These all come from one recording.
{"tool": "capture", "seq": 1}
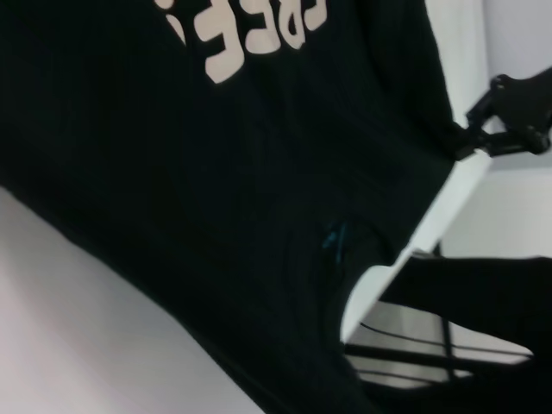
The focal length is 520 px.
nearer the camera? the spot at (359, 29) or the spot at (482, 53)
The spot at (359, 29)
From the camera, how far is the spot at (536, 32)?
~0.758m
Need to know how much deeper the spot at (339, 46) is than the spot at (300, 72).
~0.053m
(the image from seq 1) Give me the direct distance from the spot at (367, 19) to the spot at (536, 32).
~0.462m
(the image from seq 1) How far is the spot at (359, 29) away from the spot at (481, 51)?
~0.450m
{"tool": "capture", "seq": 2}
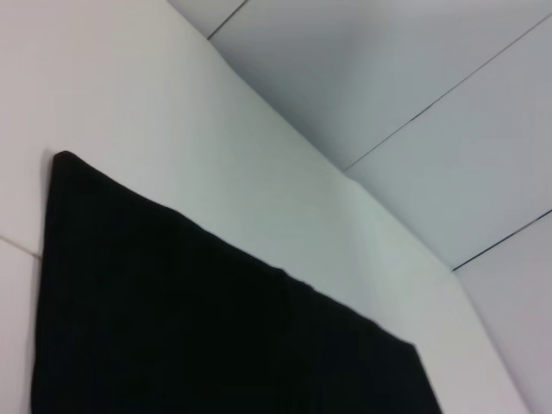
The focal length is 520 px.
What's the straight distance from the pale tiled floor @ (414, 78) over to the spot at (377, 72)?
~0.066m
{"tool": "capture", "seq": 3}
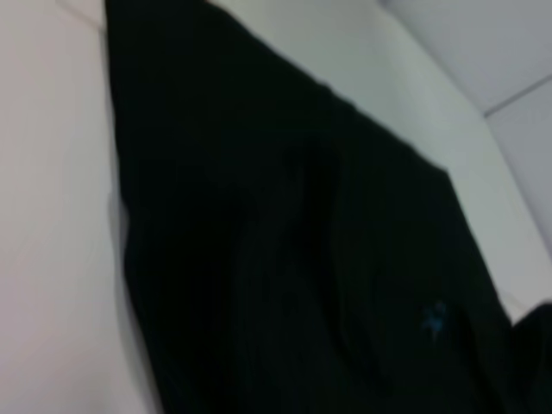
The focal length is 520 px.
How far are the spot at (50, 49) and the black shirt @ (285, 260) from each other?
~0.172m
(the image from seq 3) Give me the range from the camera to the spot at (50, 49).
~0.272m
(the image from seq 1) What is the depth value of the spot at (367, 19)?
~0.423m
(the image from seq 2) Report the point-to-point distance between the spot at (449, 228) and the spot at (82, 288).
~0.921m
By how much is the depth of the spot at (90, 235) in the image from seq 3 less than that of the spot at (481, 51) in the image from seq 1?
0.553m
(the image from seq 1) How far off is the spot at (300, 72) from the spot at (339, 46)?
~0.070m
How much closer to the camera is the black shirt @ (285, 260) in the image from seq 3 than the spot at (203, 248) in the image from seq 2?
0.130m
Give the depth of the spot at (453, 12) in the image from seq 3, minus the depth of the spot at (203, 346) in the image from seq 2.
0.606m
